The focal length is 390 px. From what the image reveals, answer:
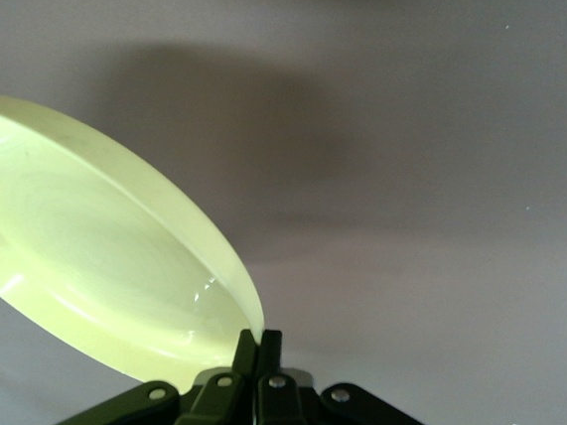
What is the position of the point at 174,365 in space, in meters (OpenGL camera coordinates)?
(-0.060, -0.084, -0.211)

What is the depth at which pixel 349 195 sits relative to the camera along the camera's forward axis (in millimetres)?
289

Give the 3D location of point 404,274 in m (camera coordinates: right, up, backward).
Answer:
(0.105, -0.054, -0.332)

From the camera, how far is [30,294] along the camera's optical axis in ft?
0.663

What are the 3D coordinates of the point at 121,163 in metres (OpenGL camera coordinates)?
(-0.049, 0.015, -0.116)

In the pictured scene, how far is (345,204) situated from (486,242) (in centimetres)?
11.8

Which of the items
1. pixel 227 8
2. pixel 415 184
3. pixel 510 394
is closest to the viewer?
pixel 227 8

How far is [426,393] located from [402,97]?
0.361m

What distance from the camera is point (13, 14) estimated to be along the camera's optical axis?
240mm

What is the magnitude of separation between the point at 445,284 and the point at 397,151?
142 mm

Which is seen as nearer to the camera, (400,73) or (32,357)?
(400,73)

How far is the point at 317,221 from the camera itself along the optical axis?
0.308m

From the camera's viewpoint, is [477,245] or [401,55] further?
[477,245]

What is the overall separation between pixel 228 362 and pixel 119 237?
0.086 meters

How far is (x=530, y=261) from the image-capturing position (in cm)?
30.7

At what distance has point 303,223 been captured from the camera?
0.311 m

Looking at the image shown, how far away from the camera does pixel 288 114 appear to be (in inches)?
10.12

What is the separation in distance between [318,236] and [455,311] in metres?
0.153

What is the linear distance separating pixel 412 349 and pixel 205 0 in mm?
363

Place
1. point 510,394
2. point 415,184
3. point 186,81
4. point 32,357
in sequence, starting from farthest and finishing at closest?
point 32,357
point 510,394
point 415,184
point 186,81

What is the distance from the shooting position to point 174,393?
11.2cm

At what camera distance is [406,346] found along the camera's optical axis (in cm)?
39.3

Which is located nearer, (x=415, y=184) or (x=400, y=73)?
(x=400, y=73)
